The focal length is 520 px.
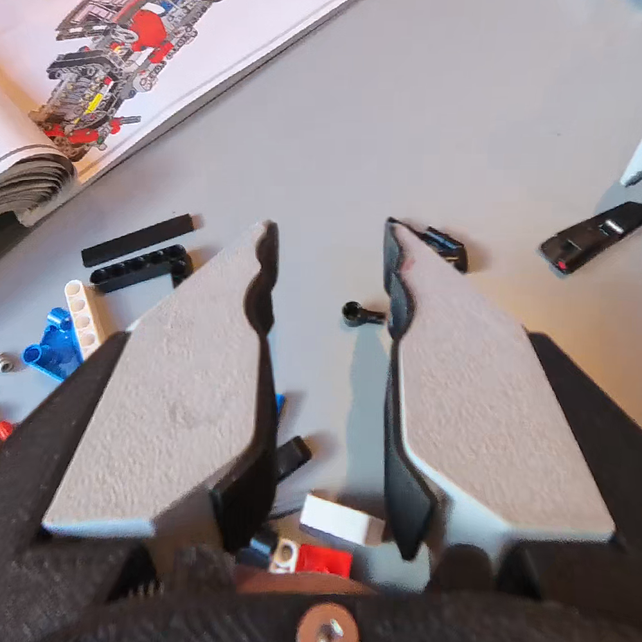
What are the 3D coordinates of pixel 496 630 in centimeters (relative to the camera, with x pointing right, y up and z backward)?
(1.7, -2.9, -5.3)

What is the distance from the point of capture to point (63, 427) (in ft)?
0.26

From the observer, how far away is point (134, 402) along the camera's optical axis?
0.268ft

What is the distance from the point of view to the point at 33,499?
0.228 feet

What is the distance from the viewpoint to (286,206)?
0.714ft

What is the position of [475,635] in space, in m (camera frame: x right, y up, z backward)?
(0.015, -0.030, -0.053)

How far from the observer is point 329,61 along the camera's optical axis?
0.802 feet

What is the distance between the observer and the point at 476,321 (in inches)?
3.81

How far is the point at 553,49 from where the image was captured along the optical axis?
0.23 m

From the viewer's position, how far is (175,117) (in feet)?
0.80

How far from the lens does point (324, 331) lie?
19.6 centimetres
